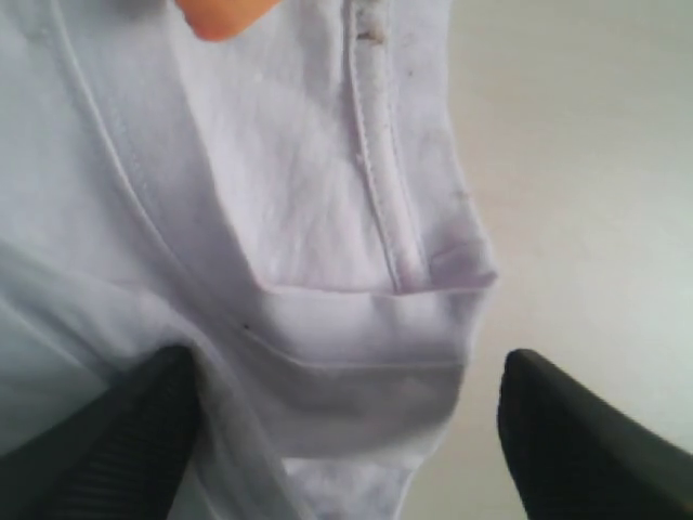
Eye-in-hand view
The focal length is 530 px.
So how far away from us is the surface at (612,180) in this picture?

About 14.4 centimeters.

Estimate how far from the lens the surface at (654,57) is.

About 14.5 centimeters.

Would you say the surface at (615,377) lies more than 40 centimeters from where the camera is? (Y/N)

N.

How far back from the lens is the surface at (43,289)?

About 10.3 centimeters.

